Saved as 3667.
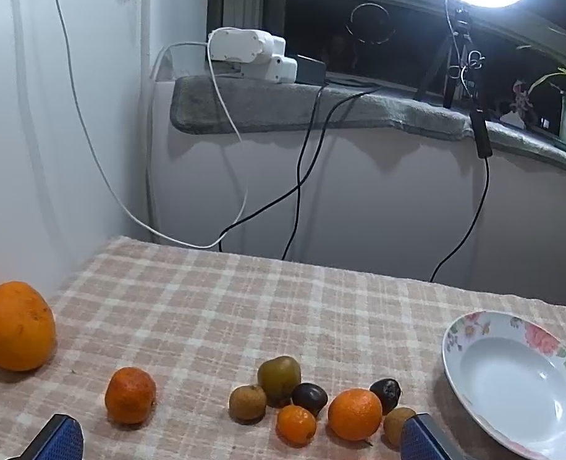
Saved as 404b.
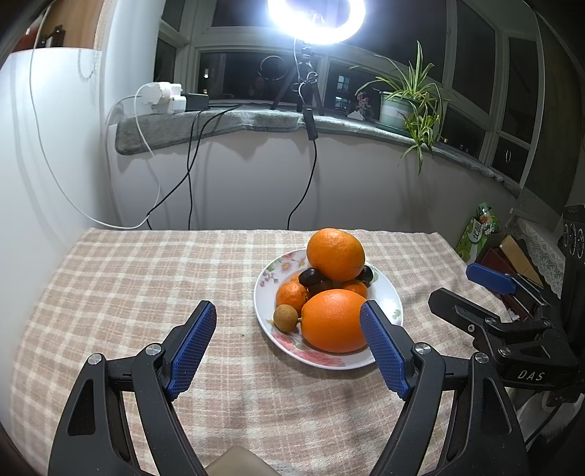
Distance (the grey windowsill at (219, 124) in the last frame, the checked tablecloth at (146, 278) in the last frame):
0.33 metres
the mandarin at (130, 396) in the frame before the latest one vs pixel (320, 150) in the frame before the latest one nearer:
the mandarin at (130, 396) in the frame before the latest one
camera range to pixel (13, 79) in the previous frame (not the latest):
0.25 metres
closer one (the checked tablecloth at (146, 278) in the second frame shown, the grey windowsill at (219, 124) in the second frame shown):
the checked tablecloth
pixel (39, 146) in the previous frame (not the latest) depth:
0.30 metres
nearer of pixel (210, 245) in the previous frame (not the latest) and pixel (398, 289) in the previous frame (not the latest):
pixel (398, 289) in the previous frame (not the latest)
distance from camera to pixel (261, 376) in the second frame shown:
0.19 metres
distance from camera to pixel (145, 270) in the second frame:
0.28 metres
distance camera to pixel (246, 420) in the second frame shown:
0.15 metres
